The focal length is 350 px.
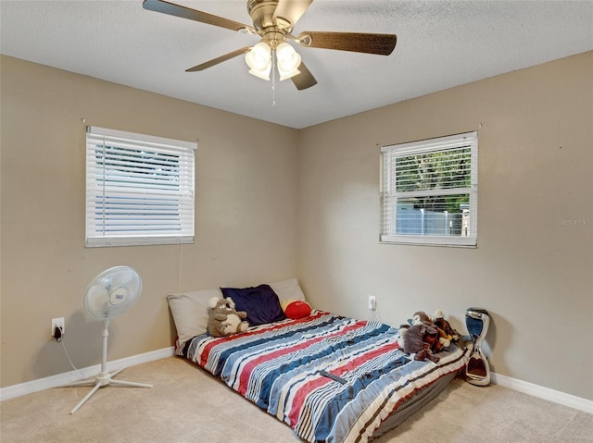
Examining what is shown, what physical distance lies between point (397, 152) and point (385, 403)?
2.25m

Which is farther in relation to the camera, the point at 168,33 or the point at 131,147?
the point at 131,147

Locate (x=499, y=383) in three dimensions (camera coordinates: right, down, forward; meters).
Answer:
(1.55, 1.24, 2.70)

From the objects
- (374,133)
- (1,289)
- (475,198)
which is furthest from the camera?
(374,133)

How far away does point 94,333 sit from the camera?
2.85 m

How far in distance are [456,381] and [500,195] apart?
4.86 ft

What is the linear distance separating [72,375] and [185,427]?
1207 mm

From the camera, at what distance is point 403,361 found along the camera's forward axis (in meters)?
2.56

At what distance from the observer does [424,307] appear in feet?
10.3

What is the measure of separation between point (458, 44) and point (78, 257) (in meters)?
3.13

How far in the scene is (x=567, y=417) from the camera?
227cm

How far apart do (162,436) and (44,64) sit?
269 cm

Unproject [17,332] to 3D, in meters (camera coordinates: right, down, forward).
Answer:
(-1.98, 0.79, 2.51)

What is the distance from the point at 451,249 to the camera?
2990mm

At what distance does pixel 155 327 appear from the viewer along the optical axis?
317 cm

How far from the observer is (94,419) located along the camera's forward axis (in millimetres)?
2197

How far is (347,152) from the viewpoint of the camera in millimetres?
3795

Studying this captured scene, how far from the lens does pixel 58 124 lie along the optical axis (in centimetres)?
268

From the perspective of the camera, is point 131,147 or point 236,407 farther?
point 131,147

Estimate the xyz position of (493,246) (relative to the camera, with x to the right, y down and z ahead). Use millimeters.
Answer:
(1536, 195, 2764)

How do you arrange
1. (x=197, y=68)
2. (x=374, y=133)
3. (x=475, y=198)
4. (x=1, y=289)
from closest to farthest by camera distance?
(x=197, y=68)
(x=1, y=289)
(x=475, y=198)
(x=374, y=133)

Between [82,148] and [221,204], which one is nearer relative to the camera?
[82,148]

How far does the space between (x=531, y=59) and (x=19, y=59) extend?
3.60m
